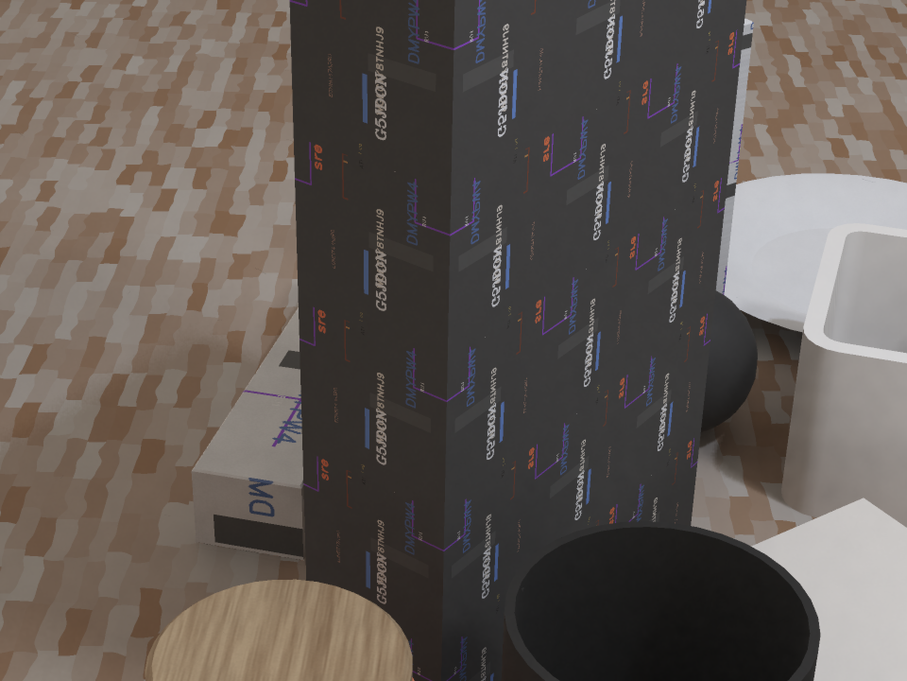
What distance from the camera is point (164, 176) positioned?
1.008 metres

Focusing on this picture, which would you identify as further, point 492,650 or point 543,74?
point 492,650

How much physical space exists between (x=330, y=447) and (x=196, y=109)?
21.82 inches

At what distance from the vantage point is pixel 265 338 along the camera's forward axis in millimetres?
857

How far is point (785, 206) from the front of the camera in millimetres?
965

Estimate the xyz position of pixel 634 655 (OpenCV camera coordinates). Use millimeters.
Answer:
(59, 102, 582)

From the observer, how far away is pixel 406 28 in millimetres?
485

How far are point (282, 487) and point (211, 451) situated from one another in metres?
0.037

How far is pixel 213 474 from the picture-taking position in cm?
69.8

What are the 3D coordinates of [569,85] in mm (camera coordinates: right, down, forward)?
(34, -75, 532)

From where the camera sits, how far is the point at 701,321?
66.5 centimetres

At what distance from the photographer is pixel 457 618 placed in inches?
23.01

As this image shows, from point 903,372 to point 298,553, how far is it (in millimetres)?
246

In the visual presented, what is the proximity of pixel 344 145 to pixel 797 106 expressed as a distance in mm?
648

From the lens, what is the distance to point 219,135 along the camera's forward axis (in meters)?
1.057

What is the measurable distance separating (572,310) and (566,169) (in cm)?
5.3

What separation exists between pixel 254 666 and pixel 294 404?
0.856 feet

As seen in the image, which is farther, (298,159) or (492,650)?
(492,650)

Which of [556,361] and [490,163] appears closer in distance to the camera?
[490,163]

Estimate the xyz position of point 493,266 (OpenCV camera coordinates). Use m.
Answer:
(0.012, -0.022, 0.531)

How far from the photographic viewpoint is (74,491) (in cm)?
74.7
